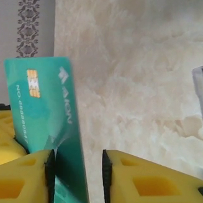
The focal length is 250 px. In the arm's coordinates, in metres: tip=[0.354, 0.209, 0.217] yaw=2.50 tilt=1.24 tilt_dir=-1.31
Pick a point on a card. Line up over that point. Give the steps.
Card: pixel (43, 98)
Going straight down, the gripper lands at: (79, 162)
Error right in the image ~ 0.000 m
Error up in the image ~ 0.024 m
Image right, in the arm's axes = (cos(yaw), sin(yaw)) = (cos(2.50), sin(2.50)) = (-0.801, 0.598)
Image up, in the arm's axes = (-sin(yaw), cos(yaw)) = (-0.598, -0.801)
Move = error right * image right + error up * image up = 0.000 * (-0.801, 0.598) + 0.024 * (-0.598, -0.801) = (-0.014, -0.019) m
Target = tip + move = (0.354, 0.209) + (-0.014, -0.019) = (0.340, 0.190) m
Length of the move = sqrt((-0.014)**2 + (-0.019)**2) = 0.024 m
Lined up already (within 0.02 m)? 0.024 >= 0.02, so no
